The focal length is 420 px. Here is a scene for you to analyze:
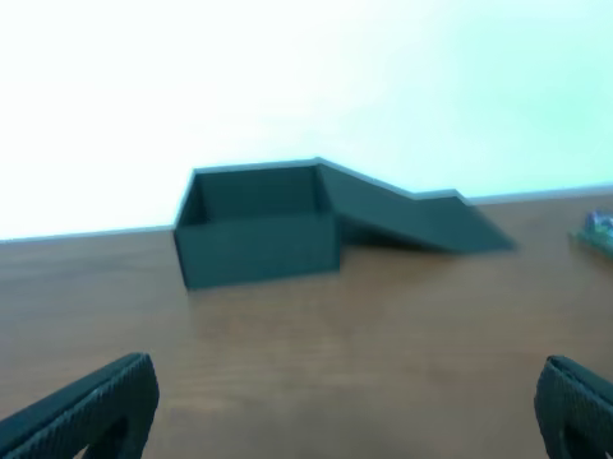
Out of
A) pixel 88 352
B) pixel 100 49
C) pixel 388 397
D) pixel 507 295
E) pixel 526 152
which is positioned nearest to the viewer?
pixel 388 397

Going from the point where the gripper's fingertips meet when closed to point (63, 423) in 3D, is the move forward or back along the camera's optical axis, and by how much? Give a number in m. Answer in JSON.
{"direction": "back", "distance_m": 0.025}

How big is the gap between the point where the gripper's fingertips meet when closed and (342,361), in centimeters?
29.8

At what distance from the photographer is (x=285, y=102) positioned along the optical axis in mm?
618

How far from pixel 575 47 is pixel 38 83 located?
0.783m

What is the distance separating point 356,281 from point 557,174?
46.4 cm

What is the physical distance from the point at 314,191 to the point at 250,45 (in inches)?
9.00

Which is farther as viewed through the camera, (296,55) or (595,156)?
(595,156)

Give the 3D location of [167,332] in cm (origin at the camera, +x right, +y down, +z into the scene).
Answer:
(-13.9, 10.4, 43.1)

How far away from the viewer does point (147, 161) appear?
25.27 inches

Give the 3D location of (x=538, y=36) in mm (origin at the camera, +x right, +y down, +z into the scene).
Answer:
(352, -294, 598)

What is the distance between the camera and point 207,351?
0.403 metres

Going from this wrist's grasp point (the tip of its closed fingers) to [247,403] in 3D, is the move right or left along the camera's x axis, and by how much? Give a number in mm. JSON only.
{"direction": "left", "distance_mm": 56}

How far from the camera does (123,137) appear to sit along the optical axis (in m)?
0.624

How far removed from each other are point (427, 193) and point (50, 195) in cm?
59.2

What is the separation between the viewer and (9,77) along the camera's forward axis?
58.2cm

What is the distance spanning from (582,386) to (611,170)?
81.3cm

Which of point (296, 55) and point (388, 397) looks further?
point (296, 55)

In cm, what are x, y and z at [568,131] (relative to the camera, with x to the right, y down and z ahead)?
(44.6, -16.6, 66.5)

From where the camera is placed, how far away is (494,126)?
653mm

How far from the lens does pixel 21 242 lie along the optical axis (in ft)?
2.063

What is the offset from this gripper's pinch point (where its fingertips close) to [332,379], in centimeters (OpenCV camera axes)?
(1.6, 9.7, 26.5)

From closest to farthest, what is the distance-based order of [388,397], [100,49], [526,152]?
[388,397]
[100,49]
[526,152]

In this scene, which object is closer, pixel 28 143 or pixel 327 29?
pixel 327 29

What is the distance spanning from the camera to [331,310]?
44.4 cm

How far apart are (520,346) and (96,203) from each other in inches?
24.27

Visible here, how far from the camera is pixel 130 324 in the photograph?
0.446m
